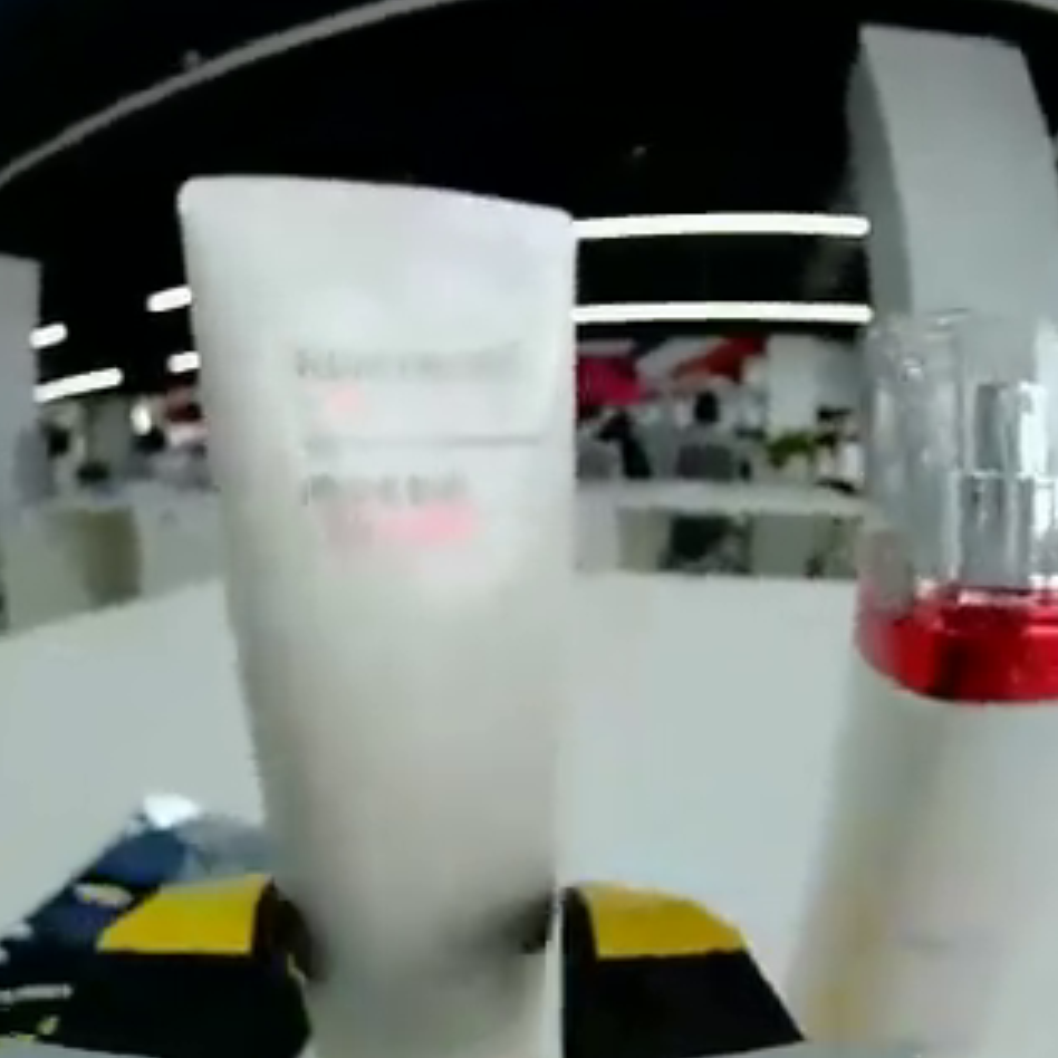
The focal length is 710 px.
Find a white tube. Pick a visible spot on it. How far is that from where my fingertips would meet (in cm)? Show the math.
Where the fingertips would meet: at (488, 867), depth ~ 12.8 cm
White tube: at (383, 329), depth ~ 8.0 cm
Ahead = object depth - fingertip depth = 8.0 - 12.8 = -4.8 cm
Right of the fingertips ~ -1.7 cm
Down from the fingertips ~ -8.4 cm
Distance = sqrt(ahead**2 + right**2 + down**2) = sqrt((-4.8)**2 + (-1.7)**2 + (-8.4)**2) = 9.8 cm
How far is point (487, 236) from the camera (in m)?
0.08
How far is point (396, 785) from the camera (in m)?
0.09
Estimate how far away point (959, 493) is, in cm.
7.0
